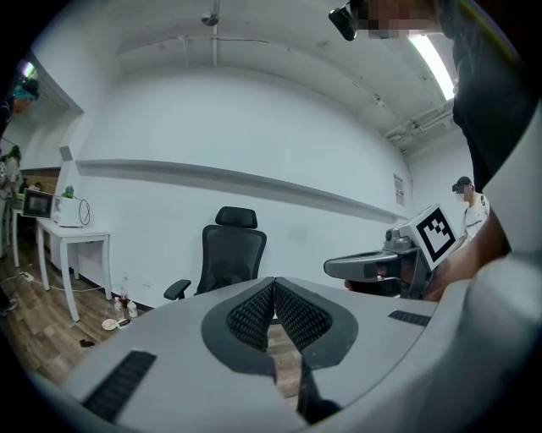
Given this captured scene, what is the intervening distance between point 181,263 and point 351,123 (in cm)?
269.4

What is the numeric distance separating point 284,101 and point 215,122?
0.833 meters

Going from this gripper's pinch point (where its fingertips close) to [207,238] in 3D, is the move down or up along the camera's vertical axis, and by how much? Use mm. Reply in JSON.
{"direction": "down", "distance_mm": 130}

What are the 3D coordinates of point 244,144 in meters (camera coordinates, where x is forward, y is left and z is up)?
(1.019, 0.243, 0.631)

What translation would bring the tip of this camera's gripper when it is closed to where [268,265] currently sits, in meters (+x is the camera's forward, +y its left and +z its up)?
(1.020, 0.045, -0.400)

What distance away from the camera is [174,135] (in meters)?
0.858

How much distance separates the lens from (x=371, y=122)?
1.568m

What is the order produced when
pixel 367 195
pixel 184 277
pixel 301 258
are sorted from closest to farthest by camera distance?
pixel 184 277 < pixel 301 258 < pixel 367 195

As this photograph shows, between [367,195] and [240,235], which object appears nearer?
[240,235]

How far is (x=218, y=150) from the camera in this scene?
0.957 m

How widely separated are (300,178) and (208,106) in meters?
1.164

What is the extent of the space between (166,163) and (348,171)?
185.5 cm

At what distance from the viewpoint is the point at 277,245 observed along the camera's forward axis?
1.173 metres

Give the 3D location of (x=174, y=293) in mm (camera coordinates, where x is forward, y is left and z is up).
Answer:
(503, 505, -403)

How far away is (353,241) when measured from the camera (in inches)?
56.89

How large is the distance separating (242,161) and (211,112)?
25.42 inches

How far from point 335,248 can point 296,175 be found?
926mm

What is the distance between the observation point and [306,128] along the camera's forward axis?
1220 millimetres

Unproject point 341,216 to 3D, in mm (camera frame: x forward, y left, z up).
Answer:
(1426, -836, -11)

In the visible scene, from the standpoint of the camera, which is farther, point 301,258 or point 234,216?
point 301,258

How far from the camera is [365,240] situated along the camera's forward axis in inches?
59.57

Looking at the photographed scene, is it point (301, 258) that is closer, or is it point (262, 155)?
point (262, 155)

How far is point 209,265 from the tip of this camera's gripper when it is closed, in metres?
0.977

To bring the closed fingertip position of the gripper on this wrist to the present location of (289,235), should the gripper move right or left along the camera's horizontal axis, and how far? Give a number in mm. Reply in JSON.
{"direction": "right", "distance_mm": 157}

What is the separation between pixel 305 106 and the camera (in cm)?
126.2

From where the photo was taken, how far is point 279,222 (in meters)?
1.202

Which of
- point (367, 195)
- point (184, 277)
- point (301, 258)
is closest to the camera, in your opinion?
point (184, 277)
